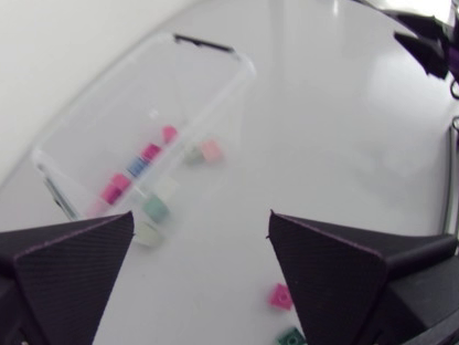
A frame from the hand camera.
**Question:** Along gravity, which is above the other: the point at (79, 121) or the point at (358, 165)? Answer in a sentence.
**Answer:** The one that's higher is the point at (79, 121).

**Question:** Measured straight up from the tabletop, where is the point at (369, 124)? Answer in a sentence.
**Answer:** Relative to the tabletop, the height of the point at (369, 124) is 0 millimetres.

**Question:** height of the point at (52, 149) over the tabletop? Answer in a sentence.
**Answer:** Measured up from the tabletop, the point at (52, 149) is at 157 millimetres.

